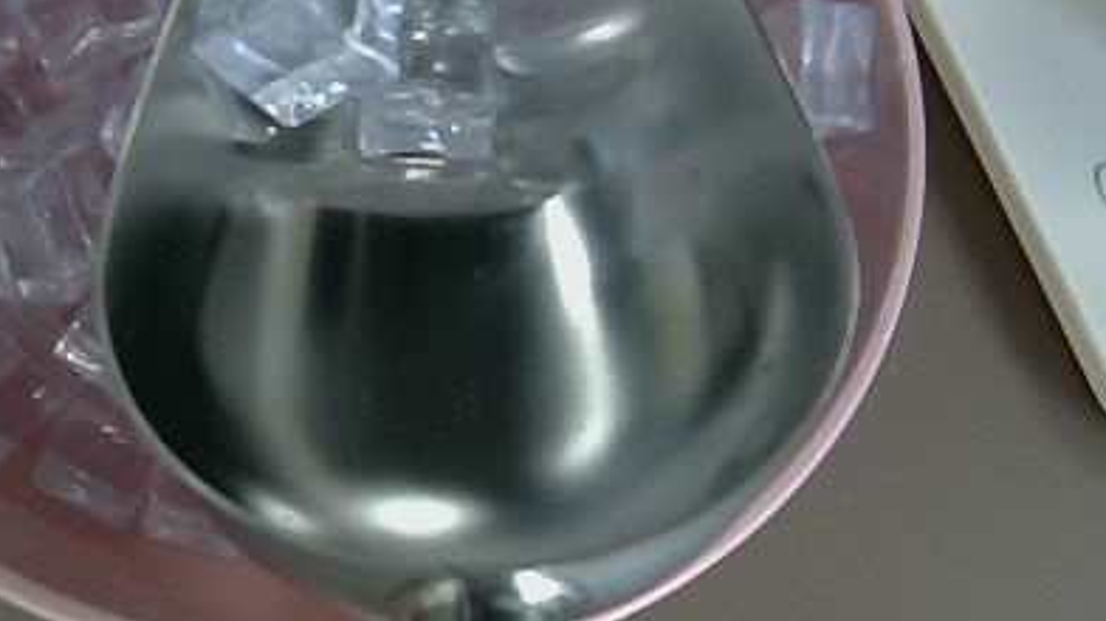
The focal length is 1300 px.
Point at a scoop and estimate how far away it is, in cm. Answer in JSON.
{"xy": [475, 393], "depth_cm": 12.5}
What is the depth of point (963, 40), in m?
0.35
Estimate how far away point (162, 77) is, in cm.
14.8
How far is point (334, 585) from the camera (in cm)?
12.1
